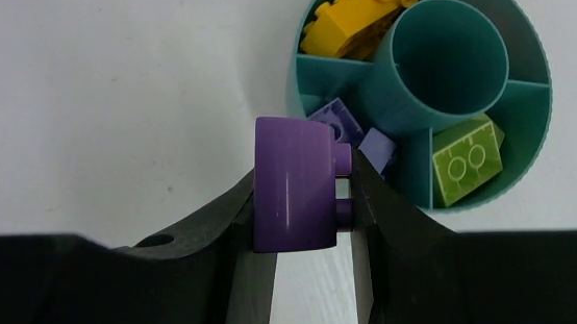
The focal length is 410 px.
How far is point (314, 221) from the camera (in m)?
0.10
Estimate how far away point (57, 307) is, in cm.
3.2
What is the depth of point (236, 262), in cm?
7.4
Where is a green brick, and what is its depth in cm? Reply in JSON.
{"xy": [466, 150], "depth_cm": 22.5}
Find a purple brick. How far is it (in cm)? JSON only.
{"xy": [333, 114], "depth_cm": 25.4}
